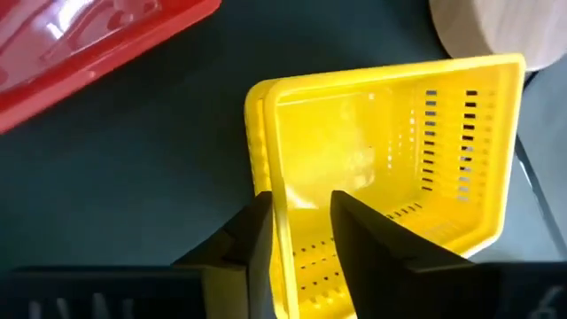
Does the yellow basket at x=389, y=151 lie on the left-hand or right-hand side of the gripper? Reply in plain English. The lateral correction needed for the yellow basket at x=389, y=151 is to the right.
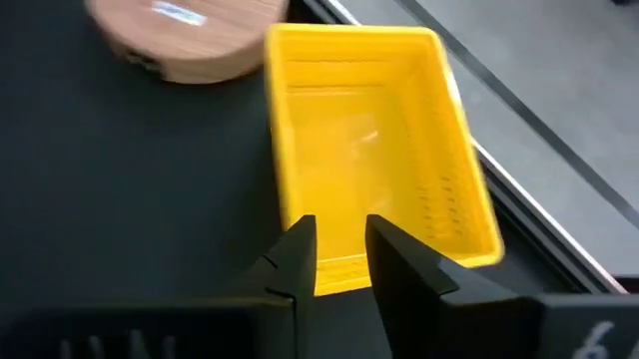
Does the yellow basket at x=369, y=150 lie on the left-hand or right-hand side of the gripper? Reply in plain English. The lateral correction needed for the yellow basket at x=369, y=150 is to the right.
